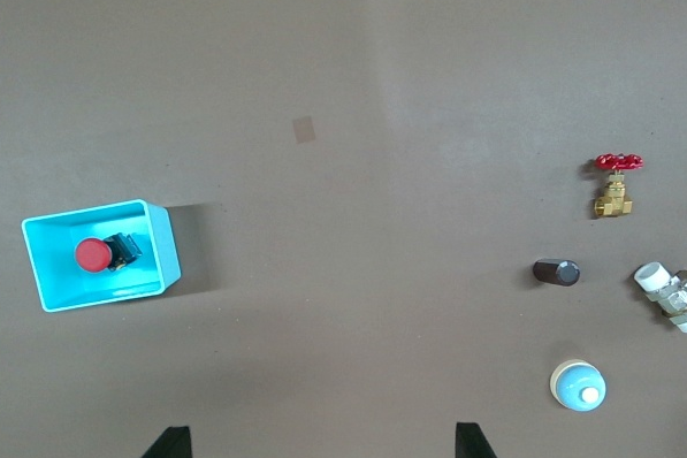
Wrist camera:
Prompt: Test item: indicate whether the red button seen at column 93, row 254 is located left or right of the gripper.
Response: left

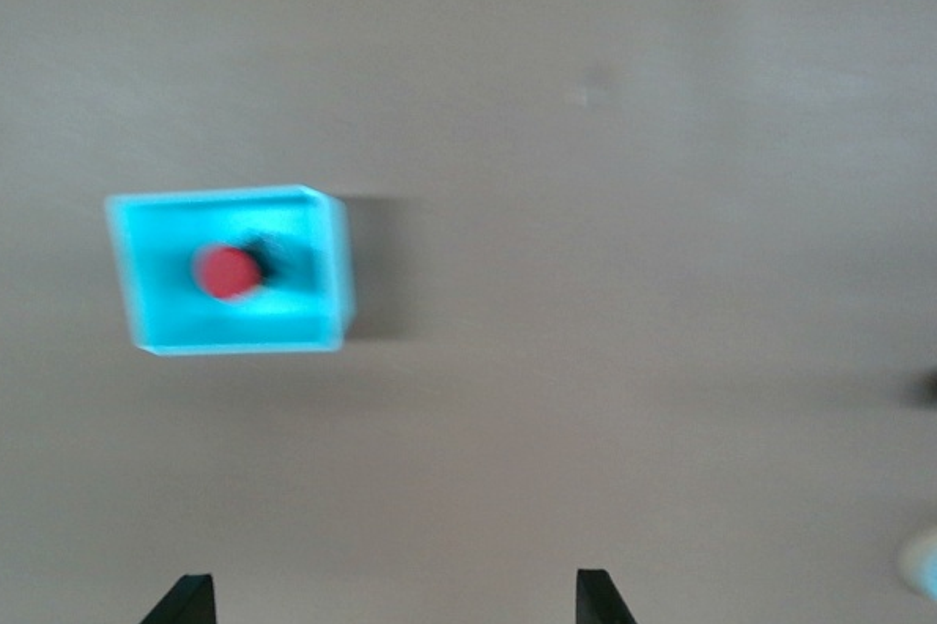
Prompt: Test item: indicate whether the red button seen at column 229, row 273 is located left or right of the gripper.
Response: left

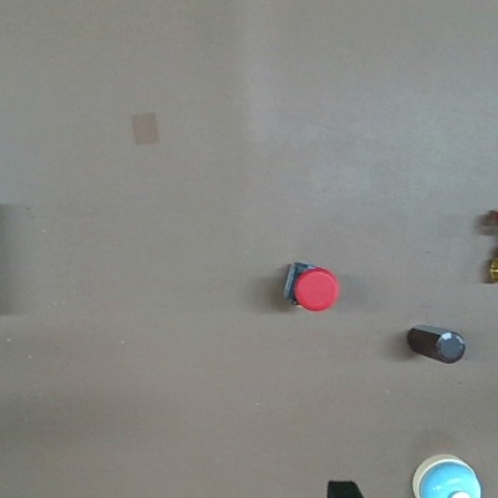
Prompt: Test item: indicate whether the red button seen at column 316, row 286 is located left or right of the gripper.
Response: right

